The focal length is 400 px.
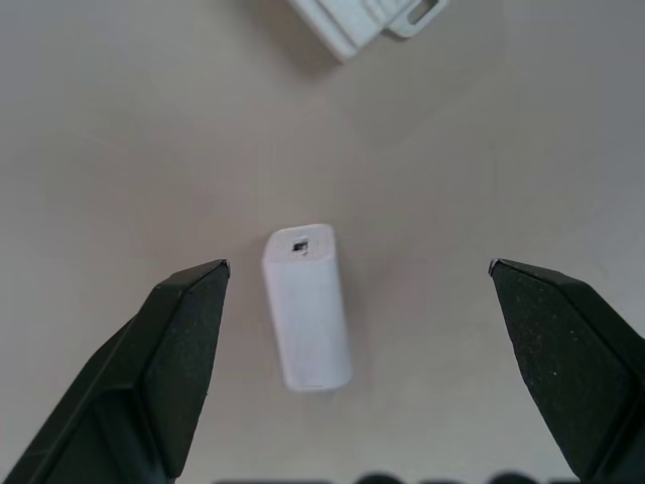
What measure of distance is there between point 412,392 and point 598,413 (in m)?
0.084

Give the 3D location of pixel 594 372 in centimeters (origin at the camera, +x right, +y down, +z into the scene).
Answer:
(4.5, 2.2, 6.6)

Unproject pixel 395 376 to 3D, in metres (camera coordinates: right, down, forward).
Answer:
(0.026, 0.048, 0.143)

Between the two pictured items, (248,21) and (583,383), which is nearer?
(583,383)

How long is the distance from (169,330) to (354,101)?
79mm

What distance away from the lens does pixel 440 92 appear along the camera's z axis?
0.111 meters

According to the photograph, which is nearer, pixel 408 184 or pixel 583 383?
pixel 583 383

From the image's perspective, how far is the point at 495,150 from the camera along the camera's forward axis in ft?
0.394

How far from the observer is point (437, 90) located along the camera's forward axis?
0.111 metres

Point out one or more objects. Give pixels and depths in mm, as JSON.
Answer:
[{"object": "power strip", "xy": [365, 17], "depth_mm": 93}]

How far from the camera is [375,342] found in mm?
140

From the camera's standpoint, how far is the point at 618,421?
0.201ft

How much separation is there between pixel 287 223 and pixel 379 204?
0.099ft

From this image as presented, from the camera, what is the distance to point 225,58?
0.107m

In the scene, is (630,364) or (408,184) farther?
(408,184)

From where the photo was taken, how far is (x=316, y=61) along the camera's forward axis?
0.107 metres

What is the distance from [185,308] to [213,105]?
0.064 m

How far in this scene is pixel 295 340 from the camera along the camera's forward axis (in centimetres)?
12.0
